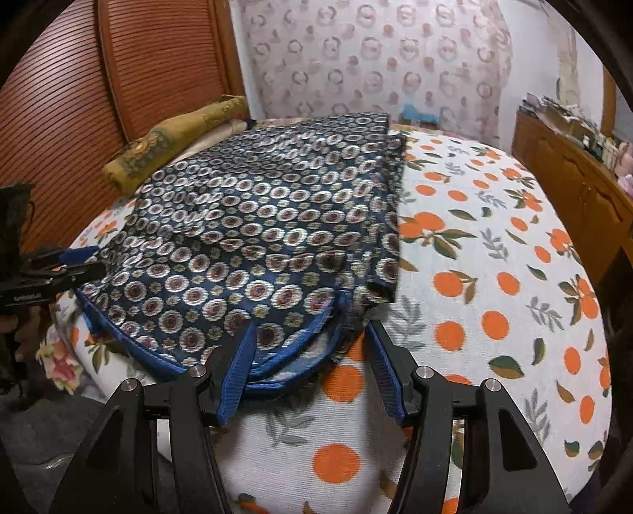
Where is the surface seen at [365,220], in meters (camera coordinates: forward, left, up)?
(0.153, -0.035, 0.027)

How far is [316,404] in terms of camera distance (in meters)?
0.104

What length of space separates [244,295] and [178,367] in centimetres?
5.8

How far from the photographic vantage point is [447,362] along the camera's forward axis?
0.108 metres

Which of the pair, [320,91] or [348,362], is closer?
[348,362]

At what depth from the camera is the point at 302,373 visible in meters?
0.102

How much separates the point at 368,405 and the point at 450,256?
11.8 cm

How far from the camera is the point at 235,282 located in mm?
147

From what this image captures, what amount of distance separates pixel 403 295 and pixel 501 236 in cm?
11.6

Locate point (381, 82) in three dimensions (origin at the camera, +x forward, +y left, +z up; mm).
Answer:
(1525, -577, 1466)

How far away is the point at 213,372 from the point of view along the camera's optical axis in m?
0.074

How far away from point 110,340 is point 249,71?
2.503 m

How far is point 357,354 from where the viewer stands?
0.120m

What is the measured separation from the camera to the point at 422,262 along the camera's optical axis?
15.6 cm

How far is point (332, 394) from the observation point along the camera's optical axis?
0.107 meters

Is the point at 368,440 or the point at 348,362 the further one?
the point at 348,362

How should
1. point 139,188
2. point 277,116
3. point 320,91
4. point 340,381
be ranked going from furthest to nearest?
1. point 277,116
2. point 320,91
3. point 139,188
4. point 340,381

